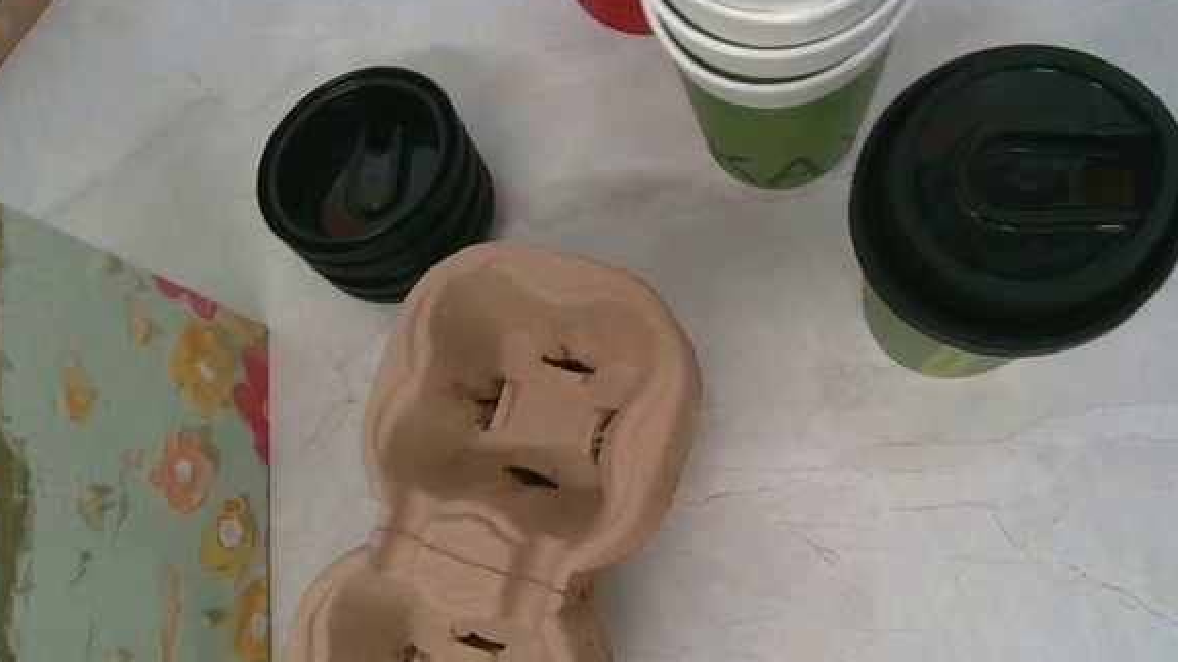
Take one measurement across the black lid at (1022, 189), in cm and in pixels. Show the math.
Actual span: about 8.4 cm
Opposite edges: (1022, 48), (1022, 355)
Span in pixels = 355 - 48 = 307 px
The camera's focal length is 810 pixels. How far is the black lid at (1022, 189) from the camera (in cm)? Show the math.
Distance = focal length * actual span / span in pixels = 810 * 8.4 / 307 = 22.2 cm
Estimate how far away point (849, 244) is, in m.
0.34
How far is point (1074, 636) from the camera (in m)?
0.30
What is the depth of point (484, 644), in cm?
29.7
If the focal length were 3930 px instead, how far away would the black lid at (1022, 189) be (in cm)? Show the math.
Distance = focal length * actual span / span in pixels = 3930 * 8.4 / 307 = 107.5 cm
